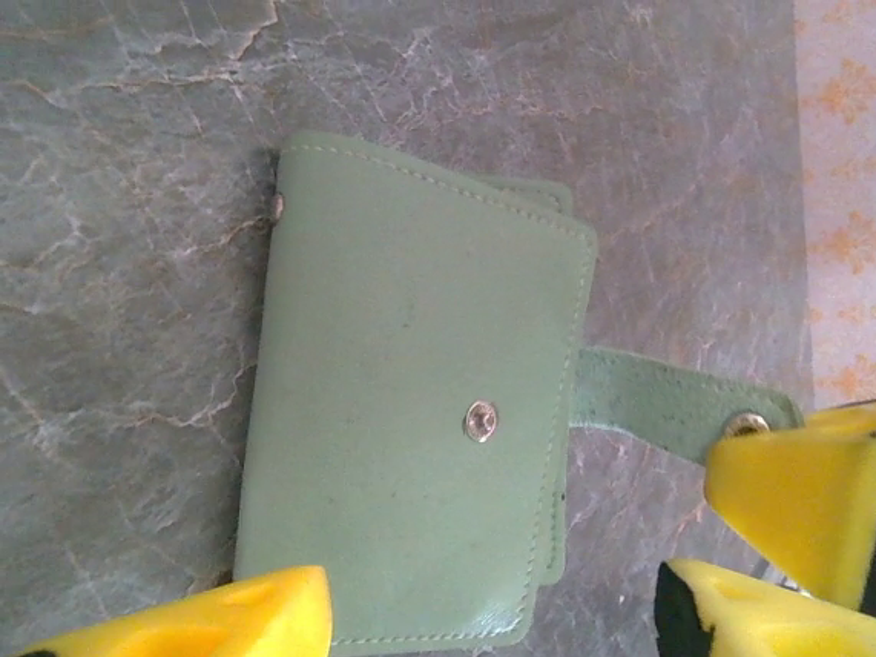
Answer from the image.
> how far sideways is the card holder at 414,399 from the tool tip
17 millimeters left
